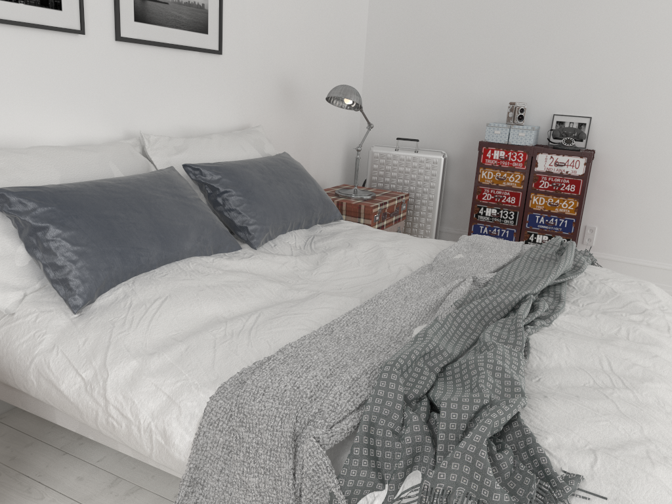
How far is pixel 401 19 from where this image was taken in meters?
4.50

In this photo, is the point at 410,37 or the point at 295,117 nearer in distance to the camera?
the point at 295,117

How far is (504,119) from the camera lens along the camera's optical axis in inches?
170

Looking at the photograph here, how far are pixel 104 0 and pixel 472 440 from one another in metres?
2.25

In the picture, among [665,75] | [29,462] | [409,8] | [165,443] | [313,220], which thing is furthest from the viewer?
[409,8]

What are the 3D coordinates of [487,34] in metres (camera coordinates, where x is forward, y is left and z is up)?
(4.24, -1.10, 1.59)

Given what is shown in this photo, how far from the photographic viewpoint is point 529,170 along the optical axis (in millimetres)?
4063

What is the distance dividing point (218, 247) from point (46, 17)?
107 centimetres

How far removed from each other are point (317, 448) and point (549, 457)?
47cm

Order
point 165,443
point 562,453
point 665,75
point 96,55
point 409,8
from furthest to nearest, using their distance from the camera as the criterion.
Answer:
point 409,8, point 665,75, point 96,55, point 165,443, point 562,453

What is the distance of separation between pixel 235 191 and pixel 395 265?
0.76m

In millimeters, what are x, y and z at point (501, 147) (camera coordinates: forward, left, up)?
(4091, -1165, 731)

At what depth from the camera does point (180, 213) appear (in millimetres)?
2122

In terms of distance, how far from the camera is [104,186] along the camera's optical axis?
198cm

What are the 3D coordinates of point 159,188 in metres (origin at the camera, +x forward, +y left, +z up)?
(2.15, 0.65, 0.23)

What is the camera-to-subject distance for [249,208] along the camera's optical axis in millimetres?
2502

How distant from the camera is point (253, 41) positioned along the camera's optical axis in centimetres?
334

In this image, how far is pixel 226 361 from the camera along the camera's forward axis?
1.50 m

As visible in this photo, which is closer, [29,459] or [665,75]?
[29,459]

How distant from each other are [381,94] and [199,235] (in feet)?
9.72

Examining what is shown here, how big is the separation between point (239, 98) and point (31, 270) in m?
1.86

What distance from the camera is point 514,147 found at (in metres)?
4.05

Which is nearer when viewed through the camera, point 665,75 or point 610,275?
point 610,275
